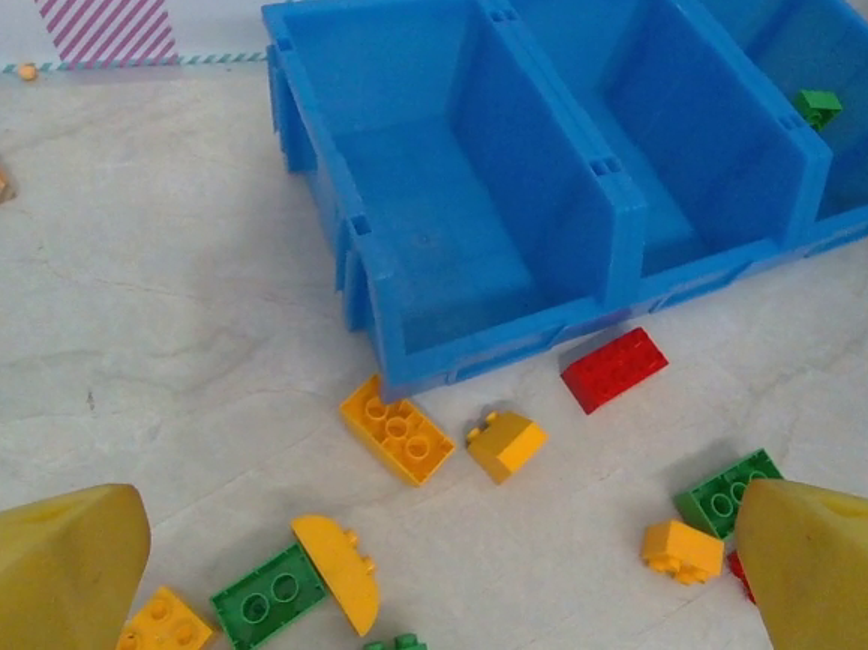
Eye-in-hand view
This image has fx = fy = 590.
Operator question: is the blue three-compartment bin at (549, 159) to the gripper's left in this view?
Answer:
No.
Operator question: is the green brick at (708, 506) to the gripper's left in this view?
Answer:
No.
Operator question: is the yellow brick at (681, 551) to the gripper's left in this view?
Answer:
No.
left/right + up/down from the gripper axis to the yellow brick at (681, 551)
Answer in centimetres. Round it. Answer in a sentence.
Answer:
In the end effector's frame, pointing the fingers straight at the yellow brick at (681, 551) calls for a shift of 13 cm right and 19 cm down.
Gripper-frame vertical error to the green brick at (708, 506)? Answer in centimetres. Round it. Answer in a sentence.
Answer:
The gripper's vertical error to the green brick at (708, 506), expressed in its own frame, is 19 cm down.
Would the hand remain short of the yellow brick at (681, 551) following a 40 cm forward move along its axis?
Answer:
No.
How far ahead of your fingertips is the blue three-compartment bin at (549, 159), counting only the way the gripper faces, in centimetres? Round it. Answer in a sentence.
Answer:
The along-axis distance from the fingertips to the blue three-compartment bin at (549, 159) works out to 30 cm.
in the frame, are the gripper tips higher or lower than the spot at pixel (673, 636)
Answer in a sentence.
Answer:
In the frame, the gripper tips appear higher than the spot at pixel (673, 636).
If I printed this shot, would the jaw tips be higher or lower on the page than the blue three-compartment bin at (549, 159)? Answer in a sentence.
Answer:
The jaw tips are lower in the shot.
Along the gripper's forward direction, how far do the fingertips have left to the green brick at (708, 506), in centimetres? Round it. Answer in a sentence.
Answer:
The forward distance from the fingertips along the approach axis to the green brick at (708, 506) is 19 cm.
